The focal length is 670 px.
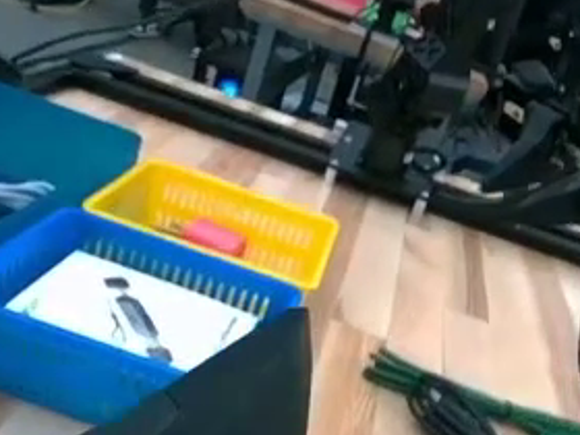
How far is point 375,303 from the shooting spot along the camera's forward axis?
1.791 ft

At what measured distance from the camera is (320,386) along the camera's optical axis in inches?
16.83

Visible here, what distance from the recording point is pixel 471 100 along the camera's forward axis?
2.327ft

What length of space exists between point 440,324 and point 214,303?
0.701 feet

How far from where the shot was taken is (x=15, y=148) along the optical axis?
21.97 inches

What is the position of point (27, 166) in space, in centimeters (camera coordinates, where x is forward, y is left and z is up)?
(55.9, 20.1, 3.9)

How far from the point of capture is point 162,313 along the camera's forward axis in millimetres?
388

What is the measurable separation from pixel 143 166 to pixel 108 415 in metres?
0.21

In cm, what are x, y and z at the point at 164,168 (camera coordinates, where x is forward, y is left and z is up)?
(52.7, 9.2, 3.7)

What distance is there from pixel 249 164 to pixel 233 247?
0.894 ft

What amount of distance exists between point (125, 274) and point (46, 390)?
3.41 inches

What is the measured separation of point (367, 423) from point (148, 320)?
145mm

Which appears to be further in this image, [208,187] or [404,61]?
[404,61]

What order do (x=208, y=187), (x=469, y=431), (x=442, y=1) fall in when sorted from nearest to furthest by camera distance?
1. (x=469, y=431)
2. (x=208, y=187)
3. (x=442, y=1)

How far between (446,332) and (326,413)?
6.56 inches

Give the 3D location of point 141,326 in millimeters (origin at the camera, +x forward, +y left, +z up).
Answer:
(374, 77, -58)

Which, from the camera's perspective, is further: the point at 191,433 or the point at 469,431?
the point at 469,431

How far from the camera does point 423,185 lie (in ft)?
2.56

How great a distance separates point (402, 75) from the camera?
719mm

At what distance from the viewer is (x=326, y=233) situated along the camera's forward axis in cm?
51.9

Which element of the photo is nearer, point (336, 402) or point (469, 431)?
point (469, 431)

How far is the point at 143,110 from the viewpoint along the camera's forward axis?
2.670 ft

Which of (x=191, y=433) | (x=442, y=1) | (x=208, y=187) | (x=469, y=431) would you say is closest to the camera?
(x=191, y=433)
